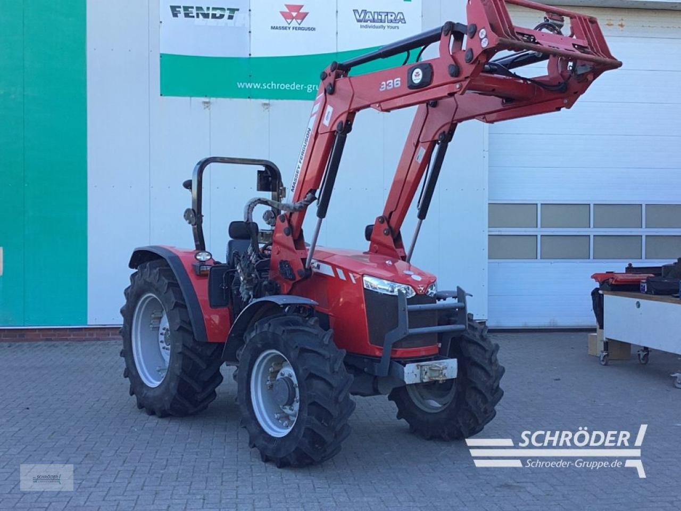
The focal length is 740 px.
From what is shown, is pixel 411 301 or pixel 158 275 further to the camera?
pixel 158 275

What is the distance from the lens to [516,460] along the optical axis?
5676 mm

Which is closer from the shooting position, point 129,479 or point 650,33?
point 129,479

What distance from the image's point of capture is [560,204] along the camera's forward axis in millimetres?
12039

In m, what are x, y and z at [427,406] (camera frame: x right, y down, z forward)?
(0.73, 1.27, 6.25)

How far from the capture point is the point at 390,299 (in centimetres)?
544

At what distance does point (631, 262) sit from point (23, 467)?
9.91 meters

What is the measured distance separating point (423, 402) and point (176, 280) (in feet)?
8.01

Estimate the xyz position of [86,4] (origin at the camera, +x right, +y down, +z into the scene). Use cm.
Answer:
(-353, -349, 1034)

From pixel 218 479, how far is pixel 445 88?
3092 millimetres

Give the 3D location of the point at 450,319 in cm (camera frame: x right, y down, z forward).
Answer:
(87, 51, 587)

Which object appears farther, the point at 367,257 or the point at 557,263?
the point at 557,263

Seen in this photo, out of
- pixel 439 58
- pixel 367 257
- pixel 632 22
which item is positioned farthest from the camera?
pixel 632 22

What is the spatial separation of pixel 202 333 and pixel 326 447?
1.81m

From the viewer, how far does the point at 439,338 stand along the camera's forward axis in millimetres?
5812

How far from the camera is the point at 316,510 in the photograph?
15.1 feet

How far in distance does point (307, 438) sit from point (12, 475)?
2.07 metres

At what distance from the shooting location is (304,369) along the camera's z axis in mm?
5020

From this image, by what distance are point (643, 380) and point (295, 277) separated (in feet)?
16.5

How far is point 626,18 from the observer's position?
12.0 m

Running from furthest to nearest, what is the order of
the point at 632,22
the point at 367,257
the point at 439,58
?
the point at 632,22
the point at 367,257
the point at 439,58

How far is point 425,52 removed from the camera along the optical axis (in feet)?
35.3

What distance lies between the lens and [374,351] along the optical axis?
546 centimetres
